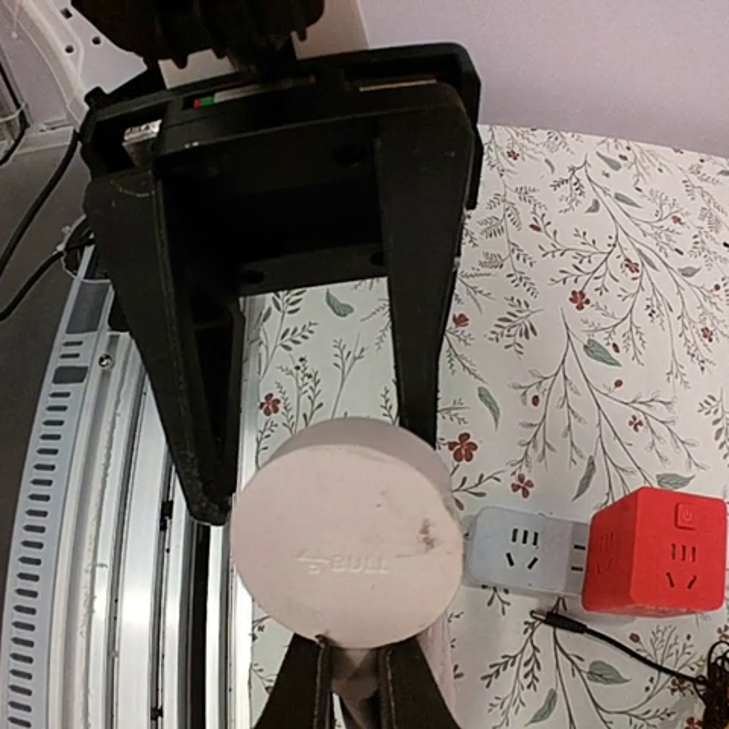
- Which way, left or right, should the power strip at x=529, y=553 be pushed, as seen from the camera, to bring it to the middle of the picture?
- left
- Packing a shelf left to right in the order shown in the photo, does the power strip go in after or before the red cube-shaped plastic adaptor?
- before
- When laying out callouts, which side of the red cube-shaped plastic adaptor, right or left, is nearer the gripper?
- left
